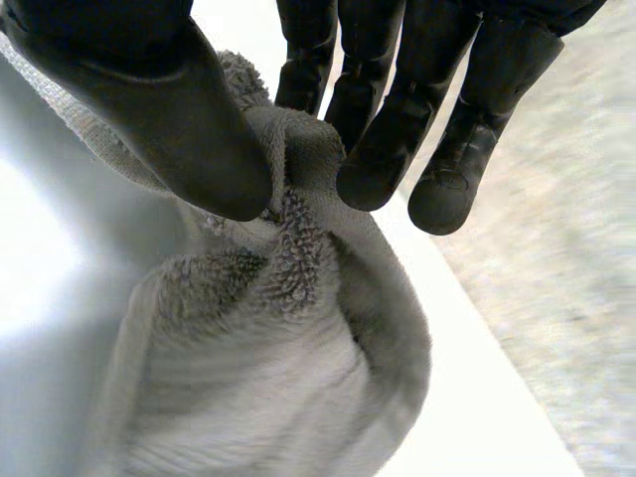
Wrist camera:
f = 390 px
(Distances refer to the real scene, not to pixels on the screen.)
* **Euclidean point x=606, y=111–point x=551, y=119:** 6 centimetres
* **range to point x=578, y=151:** 49 centimetres
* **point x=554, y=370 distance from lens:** 51 centimetres
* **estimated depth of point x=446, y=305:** 49 centimetres
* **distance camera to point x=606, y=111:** 47 centimetres
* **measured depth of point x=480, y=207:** 55 centimetres
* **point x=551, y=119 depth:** 50 centimetres
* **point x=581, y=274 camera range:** 49 centimetres
